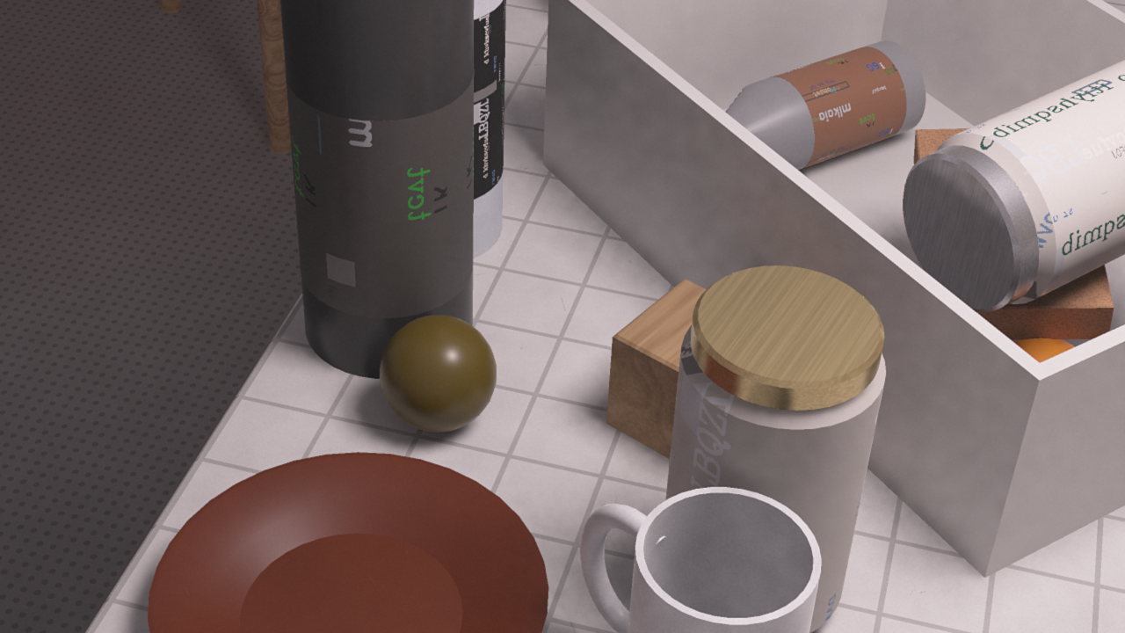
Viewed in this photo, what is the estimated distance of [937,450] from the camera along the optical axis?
2.616ft

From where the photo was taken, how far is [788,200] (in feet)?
2.74

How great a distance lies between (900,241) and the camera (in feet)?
3.25

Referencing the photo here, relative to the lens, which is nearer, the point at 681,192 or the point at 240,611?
the point at 240,611

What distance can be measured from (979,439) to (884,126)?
31.4 cm

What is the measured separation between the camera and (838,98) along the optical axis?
101.1 cm

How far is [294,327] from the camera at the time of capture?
0.92 m

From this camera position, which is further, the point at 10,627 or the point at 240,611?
the point at 10,627

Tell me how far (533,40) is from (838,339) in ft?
1.70

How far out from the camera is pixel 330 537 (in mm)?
797

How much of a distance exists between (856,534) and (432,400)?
0.681ft

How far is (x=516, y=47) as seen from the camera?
114.5 cm

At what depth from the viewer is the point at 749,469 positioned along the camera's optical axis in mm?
692

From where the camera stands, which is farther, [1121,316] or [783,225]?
[1121,316]

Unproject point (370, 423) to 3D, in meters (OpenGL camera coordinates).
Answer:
(-0.095, -0.053, -0.863)

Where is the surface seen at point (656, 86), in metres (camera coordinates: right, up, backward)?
(0.048, 0.118, -0.904)

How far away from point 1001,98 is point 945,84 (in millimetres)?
49
